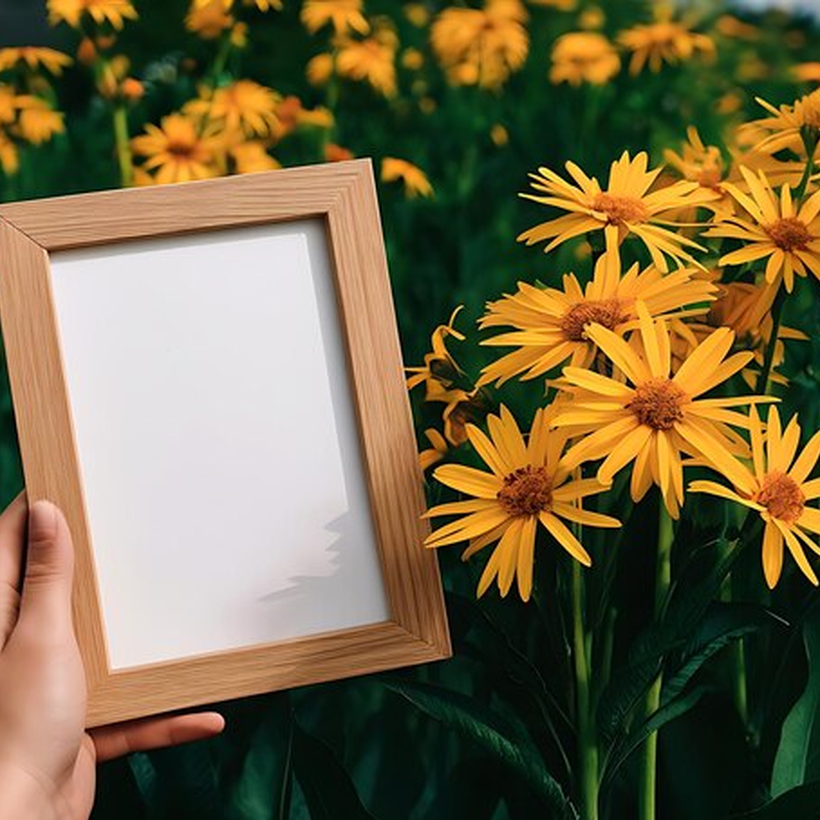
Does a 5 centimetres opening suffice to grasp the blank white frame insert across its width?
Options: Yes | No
No
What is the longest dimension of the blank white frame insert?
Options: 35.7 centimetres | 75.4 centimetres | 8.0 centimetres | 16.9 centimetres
16.9 centimetres
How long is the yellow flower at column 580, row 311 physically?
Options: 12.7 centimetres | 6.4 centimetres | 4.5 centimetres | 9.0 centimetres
9.0 centimetres
